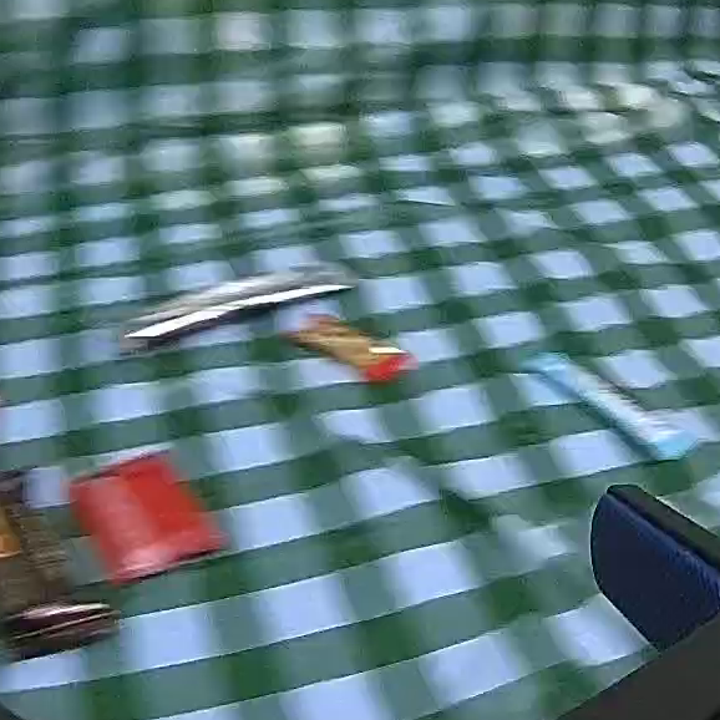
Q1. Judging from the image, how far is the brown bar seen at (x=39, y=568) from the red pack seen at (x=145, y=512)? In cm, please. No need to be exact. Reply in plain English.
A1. Approximately 6 cm.

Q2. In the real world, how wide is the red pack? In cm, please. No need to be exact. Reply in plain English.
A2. Roughly 6 cm.

